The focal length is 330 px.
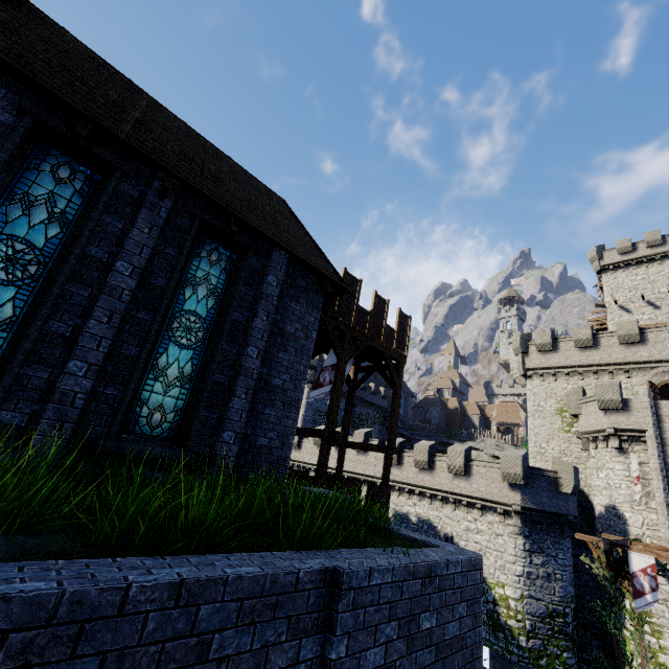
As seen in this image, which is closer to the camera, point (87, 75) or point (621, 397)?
point (87, 75)

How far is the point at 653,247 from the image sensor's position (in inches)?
1470

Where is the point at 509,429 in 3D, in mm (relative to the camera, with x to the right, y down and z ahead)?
(39094, 21123, 74688)

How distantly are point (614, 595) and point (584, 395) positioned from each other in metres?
16.8

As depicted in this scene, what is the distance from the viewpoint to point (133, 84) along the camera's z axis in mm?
8688

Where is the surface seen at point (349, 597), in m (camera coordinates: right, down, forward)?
(0.16, 2.69, 3.43)

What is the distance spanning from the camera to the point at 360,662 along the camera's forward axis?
340 centimetres

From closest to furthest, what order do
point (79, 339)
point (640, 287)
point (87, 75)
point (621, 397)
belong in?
point (79, 339) < point (87, 75) < point (621, 397) < point (640, 287)

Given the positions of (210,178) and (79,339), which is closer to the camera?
(79,339)

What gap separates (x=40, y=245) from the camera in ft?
19.0

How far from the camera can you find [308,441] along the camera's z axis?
38250mm

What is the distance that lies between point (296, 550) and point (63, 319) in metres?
5.29

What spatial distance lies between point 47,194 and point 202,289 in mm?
3059

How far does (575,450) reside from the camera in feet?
89.6

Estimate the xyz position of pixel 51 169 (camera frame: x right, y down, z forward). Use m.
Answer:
(-5.11, -2.97, 6.04)

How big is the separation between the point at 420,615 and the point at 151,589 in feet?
11.3

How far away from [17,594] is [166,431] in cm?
514

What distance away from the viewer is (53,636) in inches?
77.6

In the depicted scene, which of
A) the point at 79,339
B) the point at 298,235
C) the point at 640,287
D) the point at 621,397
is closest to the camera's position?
the point at 79,339

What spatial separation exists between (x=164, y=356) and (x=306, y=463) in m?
33.4

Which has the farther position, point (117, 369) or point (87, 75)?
point (87, 75)

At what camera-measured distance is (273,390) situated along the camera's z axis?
8602 mm

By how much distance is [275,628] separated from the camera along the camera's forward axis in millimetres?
2930
